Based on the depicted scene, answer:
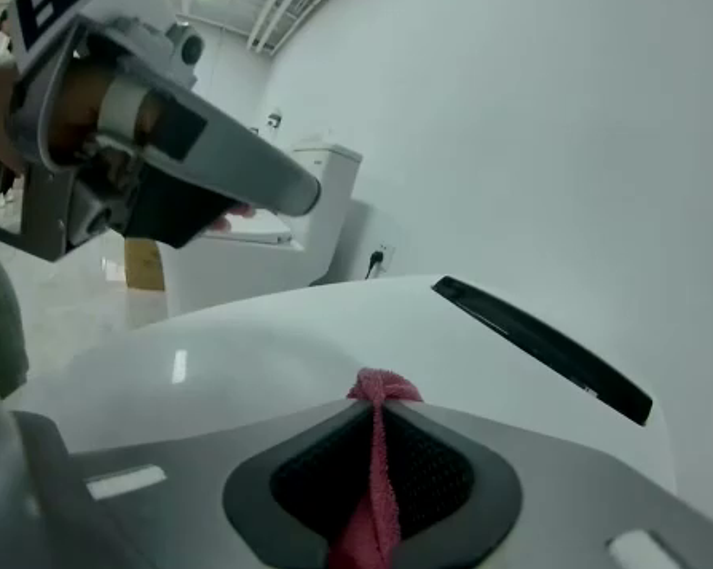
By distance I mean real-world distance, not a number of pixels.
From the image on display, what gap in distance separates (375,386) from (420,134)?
757 mm

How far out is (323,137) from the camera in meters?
1.169

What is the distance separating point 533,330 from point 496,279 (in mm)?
277

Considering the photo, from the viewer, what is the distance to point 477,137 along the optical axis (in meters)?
0.495

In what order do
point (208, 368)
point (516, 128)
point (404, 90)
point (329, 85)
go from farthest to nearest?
point (329, 85)
point (404, 90)
point (516, 128)
point (208, 368)

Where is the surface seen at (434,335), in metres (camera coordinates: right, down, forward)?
(0.074, 0.050, 0.221)

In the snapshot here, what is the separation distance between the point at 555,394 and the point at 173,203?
0.316 metres

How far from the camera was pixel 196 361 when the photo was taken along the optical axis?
0.144 m

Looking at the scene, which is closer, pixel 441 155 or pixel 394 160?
pixel 441 155

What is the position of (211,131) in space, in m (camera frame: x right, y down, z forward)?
(-0.057, -0.058, 0.077)

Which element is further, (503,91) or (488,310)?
(503,91)

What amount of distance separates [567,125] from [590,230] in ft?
0.755

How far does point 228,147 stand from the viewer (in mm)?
83

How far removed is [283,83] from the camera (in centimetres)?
209.5

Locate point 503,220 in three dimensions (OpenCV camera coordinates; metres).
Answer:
(0.317, -0.138, 0.455)

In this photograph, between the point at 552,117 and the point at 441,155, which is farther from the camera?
the point at 441,155

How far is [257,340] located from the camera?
17.7cm

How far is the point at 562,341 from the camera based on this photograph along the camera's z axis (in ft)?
0.656

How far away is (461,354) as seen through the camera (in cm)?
20.0

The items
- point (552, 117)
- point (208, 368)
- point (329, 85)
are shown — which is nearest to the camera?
point (208, 368)

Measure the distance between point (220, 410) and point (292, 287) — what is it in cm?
69.1

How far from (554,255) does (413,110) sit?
0.626 m

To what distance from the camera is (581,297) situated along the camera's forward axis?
32.9 cm
